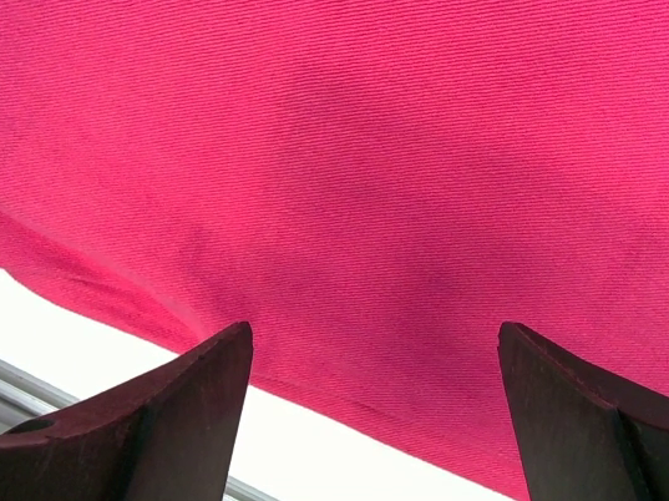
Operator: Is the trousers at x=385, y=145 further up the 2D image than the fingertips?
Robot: Yes.
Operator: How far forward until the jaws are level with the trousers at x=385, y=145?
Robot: 59 mm more.
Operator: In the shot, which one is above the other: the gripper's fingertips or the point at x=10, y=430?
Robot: In the shot, the gripper's fingertips are above the point at x=10, y=430.
